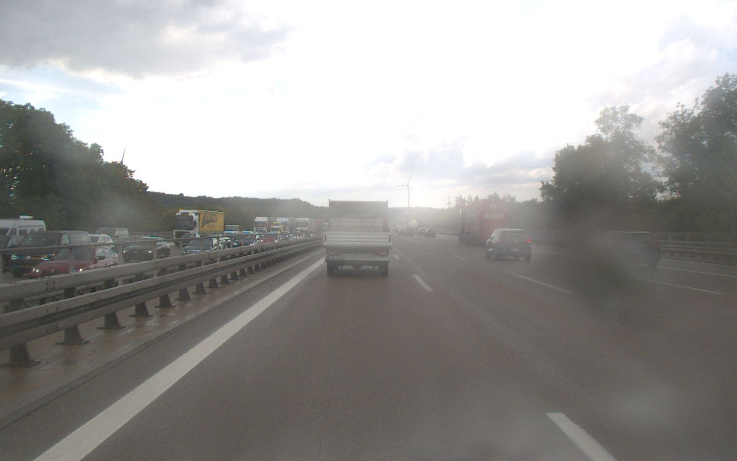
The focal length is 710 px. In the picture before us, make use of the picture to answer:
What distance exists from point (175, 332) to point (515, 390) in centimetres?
542

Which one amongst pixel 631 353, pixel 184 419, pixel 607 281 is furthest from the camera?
pixel 607 281

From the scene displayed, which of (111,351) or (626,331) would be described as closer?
(111,351)

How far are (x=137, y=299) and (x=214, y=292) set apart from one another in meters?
5.49

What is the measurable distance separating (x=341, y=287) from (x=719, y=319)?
9.33m

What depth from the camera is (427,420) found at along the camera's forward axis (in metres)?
5.77

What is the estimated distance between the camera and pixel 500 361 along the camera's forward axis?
27.0ft

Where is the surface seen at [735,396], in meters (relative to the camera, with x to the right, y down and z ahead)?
(3.42, 1.47, 6.55)

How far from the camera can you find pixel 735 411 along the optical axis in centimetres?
605

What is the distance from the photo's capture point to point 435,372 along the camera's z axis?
25.3 feet

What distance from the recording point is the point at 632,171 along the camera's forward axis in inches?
2967

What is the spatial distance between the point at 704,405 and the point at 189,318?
791 cm

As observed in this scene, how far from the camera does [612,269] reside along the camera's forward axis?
89.8 ft

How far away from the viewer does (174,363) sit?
7935 millimetres

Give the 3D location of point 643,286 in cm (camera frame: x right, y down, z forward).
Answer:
(739, 144, 1890)

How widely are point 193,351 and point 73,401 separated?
2.48 metres

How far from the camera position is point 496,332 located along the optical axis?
10460mm

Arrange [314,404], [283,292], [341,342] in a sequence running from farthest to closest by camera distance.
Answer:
[283,292] → [341,342] → [314,404]

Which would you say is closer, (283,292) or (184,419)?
(184,419)

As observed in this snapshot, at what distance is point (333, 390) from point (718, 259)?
1329 inches

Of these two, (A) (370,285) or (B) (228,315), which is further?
(A) (370,285)

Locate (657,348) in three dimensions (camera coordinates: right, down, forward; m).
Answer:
(3.79, 1.47, 9.22)

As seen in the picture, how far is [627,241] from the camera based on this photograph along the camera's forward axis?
27816 millimetres
